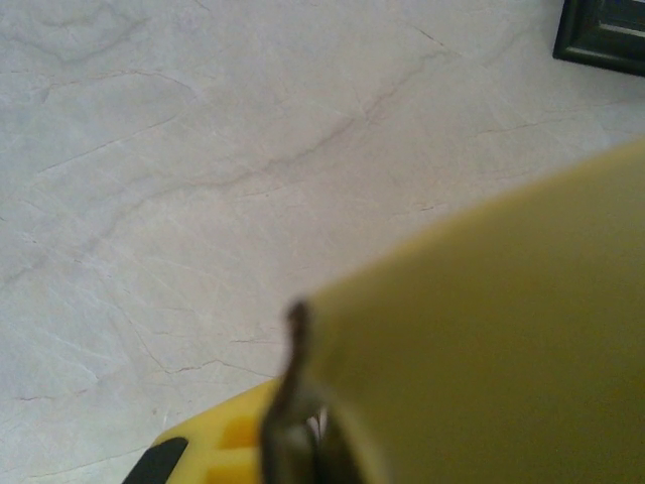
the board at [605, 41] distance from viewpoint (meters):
0.236
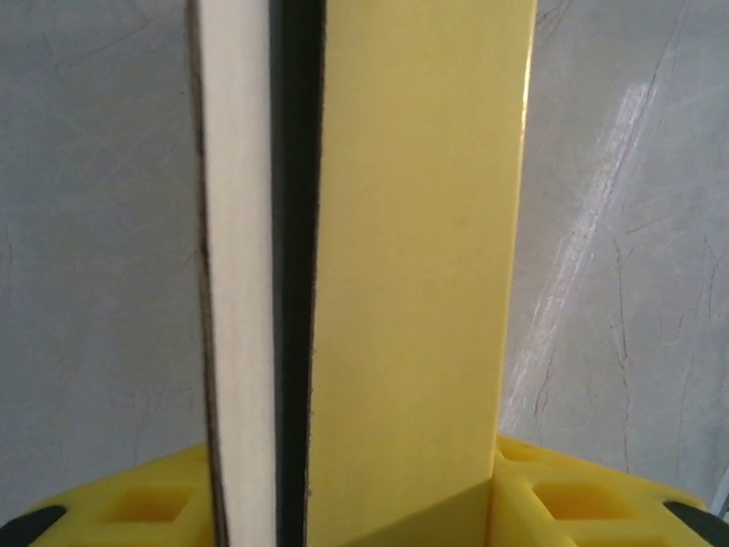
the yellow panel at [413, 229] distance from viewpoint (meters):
0.060
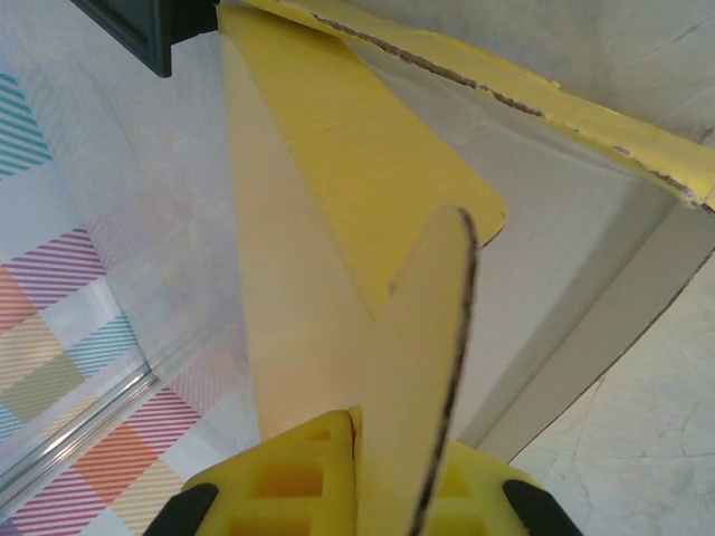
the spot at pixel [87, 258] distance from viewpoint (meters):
0.515
